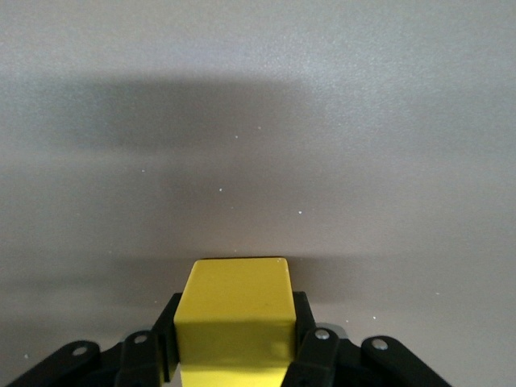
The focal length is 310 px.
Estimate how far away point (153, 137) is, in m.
0.15
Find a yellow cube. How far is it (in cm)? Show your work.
Location: (235, 310)
Edge pixels: (174, 322), (295, 322)
Size in the image = 295 - 174 = 121 px
Physical size ≈ 4.8 cm
Distance from the camera = focal length × physical size / size in the image = 310 × 4.8 / 121 = 12.3 cm
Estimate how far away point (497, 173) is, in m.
0.16
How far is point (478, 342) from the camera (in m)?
0.19
